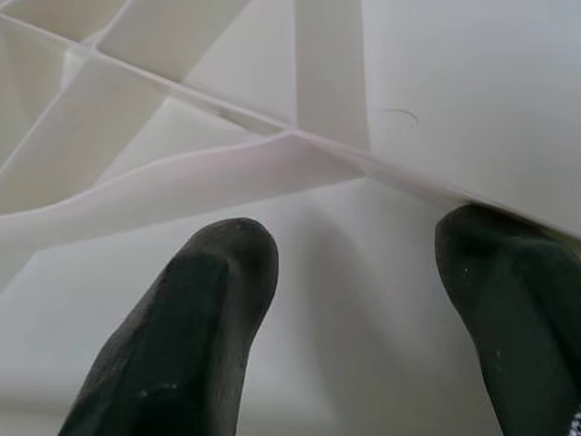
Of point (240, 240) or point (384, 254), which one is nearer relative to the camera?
point (240, 240)

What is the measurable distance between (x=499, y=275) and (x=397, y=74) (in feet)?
0.208

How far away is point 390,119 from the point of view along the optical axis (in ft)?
0.393

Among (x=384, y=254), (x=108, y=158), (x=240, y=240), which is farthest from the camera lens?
(x=108, y=158)

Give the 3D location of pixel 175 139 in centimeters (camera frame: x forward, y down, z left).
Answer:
(16.2, -2.5, 3.6)

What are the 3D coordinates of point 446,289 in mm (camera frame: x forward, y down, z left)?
(93, 13, -29)

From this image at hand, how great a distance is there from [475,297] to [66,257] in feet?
0.432

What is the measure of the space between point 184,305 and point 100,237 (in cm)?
10.2

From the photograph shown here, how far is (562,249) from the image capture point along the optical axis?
0.231 ft

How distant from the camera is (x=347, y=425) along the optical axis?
4.27 inches

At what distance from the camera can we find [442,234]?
9.2 cm

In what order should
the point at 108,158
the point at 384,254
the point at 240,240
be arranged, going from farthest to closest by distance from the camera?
the point at 108,158
the point at 384,254
the point at 240,240

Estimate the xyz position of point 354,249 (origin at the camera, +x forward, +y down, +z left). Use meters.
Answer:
(0.118, 0.007, -0.015)

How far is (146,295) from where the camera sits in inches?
2.80

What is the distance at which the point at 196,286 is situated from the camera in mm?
69

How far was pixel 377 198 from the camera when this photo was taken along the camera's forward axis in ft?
0.394

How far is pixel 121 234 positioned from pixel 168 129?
1.44 inches

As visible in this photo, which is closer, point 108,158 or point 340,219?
point 340,219

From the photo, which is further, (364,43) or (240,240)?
(364,43)

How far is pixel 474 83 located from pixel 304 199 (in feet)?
0.161

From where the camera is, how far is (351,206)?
0.401 ft

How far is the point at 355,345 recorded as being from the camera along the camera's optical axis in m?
0.112
